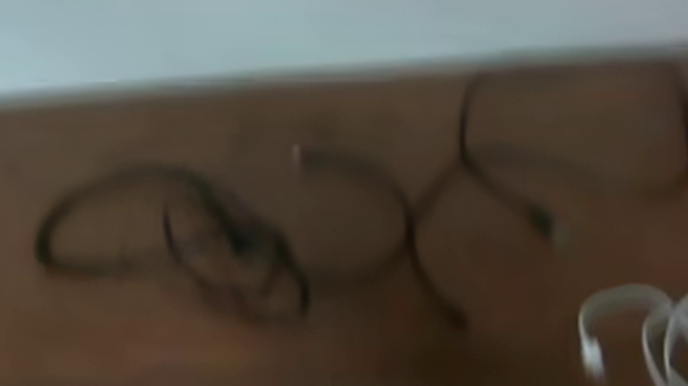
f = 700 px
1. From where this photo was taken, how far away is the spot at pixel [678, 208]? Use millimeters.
approximately 714 mm
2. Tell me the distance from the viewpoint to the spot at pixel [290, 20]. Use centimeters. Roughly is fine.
approximately 75 cm
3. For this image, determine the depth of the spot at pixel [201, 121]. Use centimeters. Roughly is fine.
approximately 76 cm
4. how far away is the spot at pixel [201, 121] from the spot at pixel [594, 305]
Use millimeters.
approximately 431 mm
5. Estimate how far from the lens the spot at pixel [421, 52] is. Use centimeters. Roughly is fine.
approximately 82 cm
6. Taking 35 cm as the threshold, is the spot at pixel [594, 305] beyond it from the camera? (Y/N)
Y
